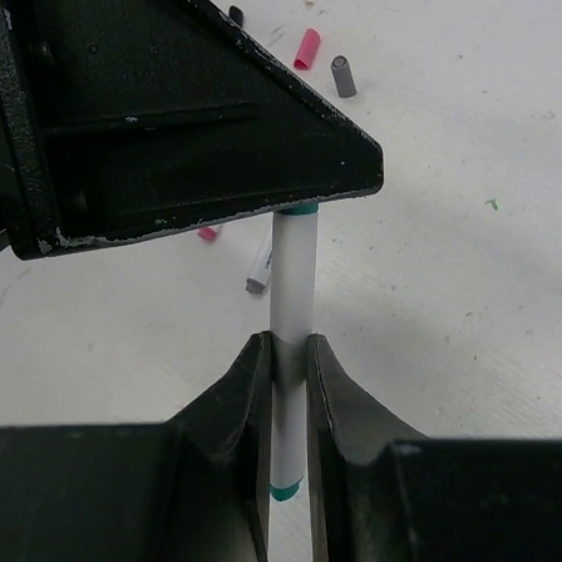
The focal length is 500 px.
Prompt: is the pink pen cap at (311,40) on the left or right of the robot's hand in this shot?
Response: Right.

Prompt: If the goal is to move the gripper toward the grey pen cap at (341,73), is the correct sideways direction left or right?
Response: Right.

